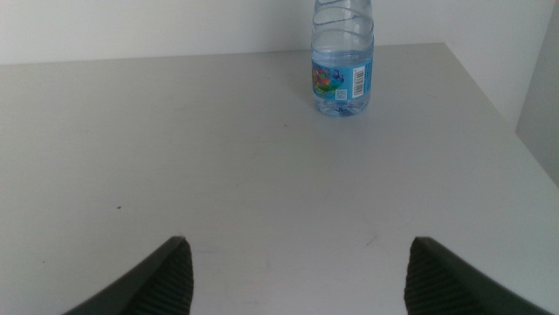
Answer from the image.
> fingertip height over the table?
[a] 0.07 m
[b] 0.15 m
b
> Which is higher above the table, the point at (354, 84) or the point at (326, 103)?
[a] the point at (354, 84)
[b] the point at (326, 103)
a
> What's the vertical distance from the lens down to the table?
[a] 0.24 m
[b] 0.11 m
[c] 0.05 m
a
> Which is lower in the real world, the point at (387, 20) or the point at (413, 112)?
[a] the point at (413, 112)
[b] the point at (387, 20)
a
